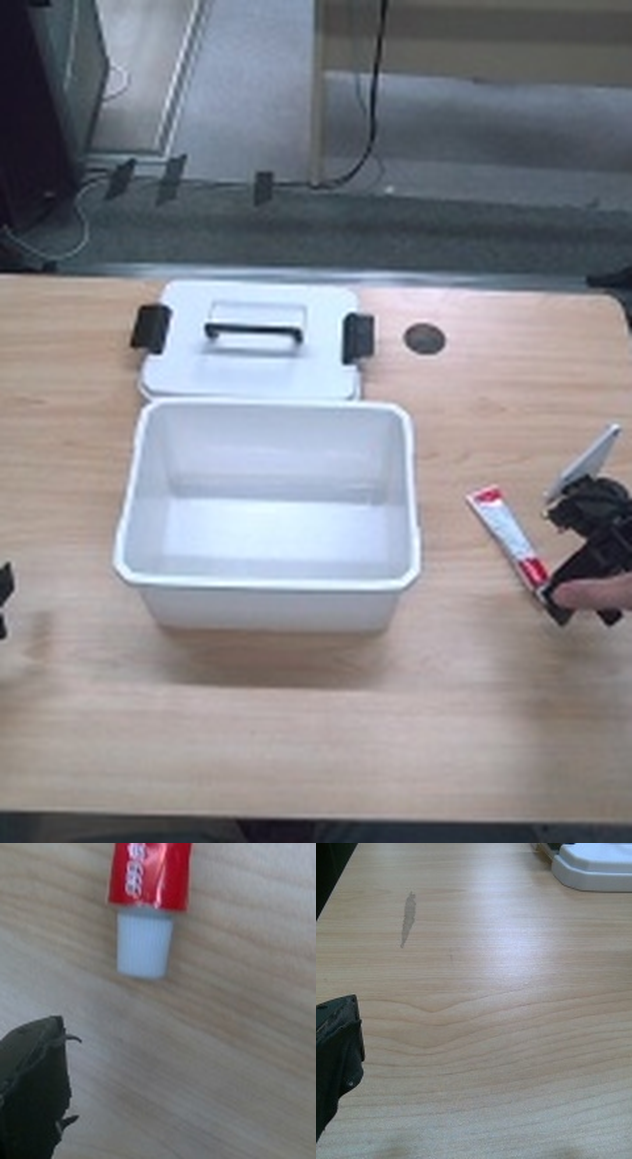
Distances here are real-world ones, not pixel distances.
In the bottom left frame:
- Pixel (90,972) from pixel (134,1018), distance?
- About 19 mm
- What's the z-distance of the tube located at (151,867) from the camera?
- About 104 mm
- Check whether pixel (114,887) lies at a greater depth than pixel (90,972).
- No
- Estimate the extra distance from the camera to pixel (100,1050) compared with pixel (124,939).
- About 27 mm
- Give the depth of pixel (40,933) relative to the camera.
- About 129 mm
- Depth reading at pixel (88,1136)?
- About 149 mm
- What's the depth of pixel (134,1018) in this frame?
- About 136 mm
